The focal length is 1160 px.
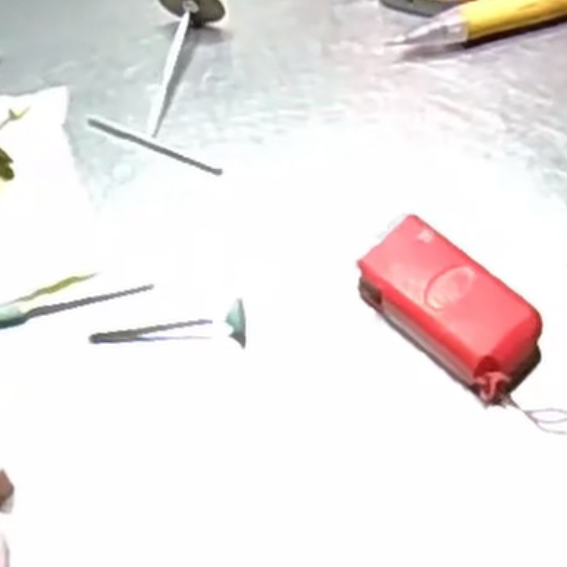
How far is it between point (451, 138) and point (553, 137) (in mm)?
28

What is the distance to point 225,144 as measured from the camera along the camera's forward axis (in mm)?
323

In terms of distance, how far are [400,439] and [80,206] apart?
0.109 metres

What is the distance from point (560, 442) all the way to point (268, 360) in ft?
0.240

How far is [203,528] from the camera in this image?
0.882ft

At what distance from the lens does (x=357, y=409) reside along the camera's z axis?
0.282m

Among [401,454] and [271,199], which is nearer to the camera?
[401,454]

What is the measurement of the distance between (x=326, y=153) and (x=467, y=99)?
44mm

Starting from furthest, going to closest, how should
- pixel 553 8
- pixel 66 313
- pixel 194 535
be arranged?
pixel 553 8 → pixel 66 313 → pixel 194 535

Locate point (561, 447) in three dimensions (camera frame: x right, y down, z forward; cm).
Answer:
(6.5, 3.8, 26.9)

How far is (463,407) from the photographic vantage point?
277mm

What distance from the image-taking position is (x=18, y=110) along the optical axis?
1.097 ft

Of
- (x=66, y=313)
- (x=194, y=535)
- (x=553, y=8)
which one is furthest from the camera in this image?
(x=553, y=8)

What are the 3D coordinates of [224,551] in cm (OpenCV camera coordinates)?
(-1.3, 6.1, 26.7)

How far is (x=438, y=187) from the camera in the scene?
0.310m

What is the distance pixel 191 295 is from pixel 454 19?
11.1cm

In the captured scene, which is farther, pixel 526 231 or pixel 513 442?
pixel 526 231

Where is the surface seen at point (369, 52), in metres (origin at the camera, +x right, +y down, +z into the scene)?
(0.025, -0.068, 0.336)

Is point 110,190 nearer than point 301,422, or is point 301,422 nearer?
point 301,422

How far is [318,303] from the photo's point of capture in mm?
295

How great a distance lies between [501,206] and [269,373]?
7.7 cm

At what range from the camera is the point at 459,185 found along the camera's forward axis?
31.0 centimetres

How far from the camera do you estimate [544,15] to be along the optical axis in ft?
1.077
